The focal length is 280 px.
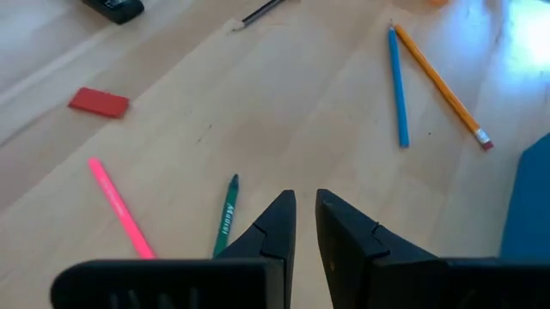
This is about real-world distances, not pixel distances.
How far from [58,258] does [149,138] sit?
0.106m

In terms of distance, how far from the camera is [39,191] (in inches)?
8.08

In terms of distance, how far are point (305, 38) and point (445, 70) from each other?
16.9 cm

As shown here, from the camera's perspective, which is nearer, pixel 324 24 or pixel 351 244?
pixel 351 244

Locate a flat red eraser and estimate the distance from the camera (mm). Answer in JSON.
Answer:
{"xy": [99, 102], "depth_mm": 245}

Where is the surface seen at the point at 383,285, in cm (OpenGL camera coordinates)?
(1.9, -2.3, -5.0)

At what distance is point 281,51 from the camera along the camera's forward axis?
305 mm

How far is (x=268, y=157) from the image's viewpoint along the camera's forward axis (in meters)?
0.241

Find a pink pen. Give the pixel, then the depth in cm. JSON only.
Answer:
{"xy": [121, 209], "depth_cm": 20.6}

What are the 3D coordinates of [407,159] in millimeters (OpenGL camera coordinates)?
(120, -2, -256)

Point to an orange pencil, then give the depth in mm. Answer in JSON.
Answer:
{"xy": [440, 86], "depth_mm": 301}

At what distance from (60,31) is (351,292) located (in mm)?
358

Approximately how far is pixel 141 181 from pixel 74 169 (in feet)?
0.174

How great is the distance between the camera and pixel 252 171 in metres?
0.233

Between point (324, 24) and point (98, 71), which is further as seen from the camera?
point (324, 24)

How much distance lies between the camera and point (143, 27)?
0.978 feet

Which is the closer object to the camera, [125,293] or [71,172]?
[125,293]

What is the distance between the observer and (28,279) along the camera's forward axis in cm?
17.9

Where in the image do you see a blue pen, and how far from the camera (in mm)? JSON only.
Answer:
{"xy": [400, 86], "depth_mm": 294}

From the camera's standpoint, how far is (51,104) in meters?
0.240

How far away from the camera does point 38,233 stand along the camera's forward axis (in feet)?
0.630

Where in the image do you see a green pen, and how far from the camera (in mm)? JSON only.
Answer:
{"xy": [225, 218], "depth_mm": 209}
